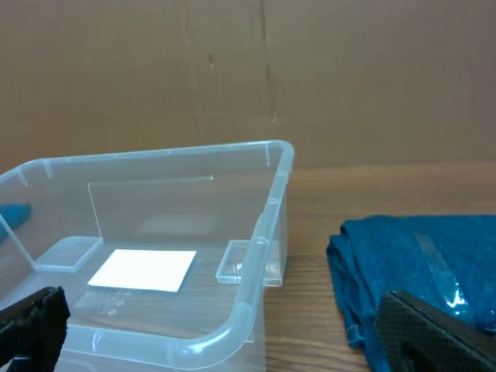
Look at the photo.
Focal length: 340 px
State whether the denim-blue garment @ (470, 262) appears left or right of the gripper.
Right.
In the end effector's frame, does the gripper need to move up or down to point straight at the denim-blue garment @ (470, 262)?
Down.
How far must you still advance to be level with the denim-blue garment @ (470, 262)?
0.133 m.
